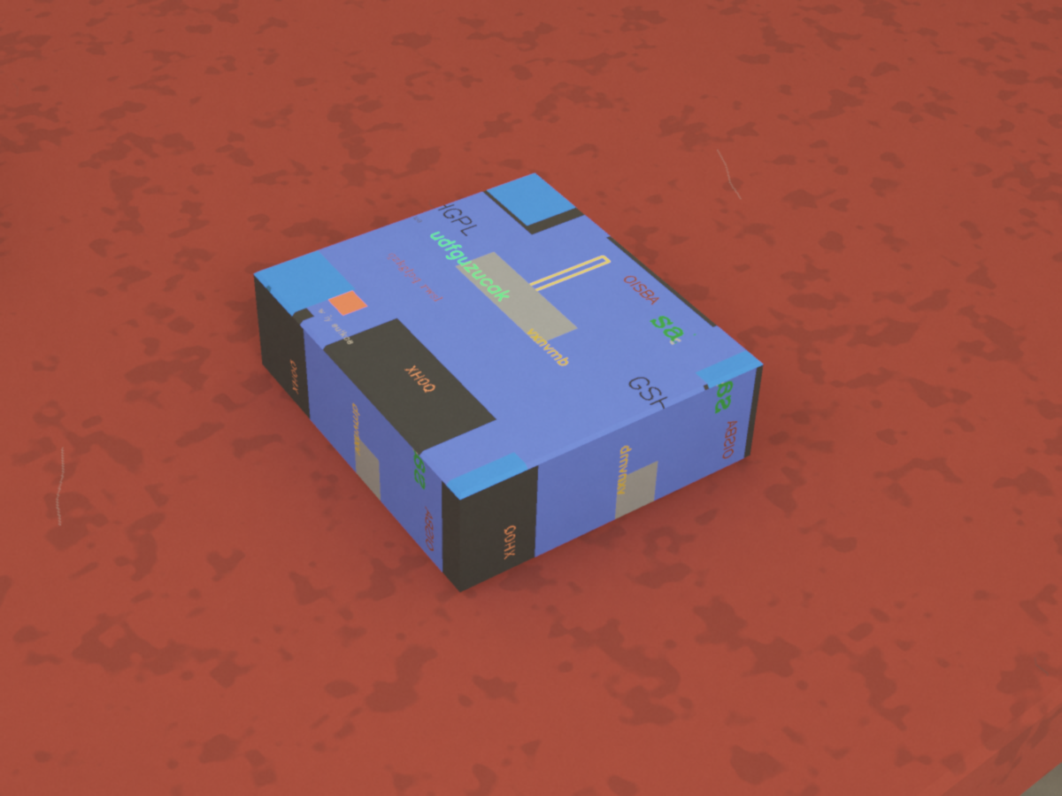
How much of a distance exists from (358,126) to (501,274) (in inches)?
4.48

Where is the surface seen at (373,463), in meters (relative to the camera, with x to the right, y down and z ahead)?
(-0.033, 0.014, 0.363)

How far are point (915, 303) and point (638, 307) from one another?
3.36 inches

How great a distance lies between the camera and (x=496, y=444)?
0.342m

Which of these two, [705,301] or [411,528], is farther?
[705,301]

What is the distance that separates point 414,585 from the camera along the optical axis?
0.350m

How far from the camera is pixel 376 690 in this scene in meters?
0.330

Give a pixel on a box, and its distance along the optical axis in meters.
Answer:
[504, 374], 0.358 meters

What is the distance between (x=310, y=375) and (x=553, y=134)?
0.134m

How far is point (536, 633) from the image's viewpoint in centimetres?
34.1

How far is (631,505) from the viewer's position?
365 millimetres

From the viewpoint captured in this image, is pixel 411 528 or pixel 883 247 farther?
pixel 883 247

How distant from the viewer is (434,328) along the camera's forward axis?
36.9cm

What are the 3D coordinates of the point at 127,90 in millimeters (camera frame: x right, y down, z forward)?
(-113, -86, 490)

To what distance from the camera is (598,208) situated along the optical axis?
45.2cm

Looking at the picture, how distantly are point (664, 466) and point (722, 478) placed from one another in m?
0.018

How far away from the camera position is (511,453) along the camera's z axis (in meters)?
0.340

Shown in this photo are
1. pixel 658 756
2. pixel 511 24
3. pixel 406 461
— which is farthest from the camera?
pixel 511 24
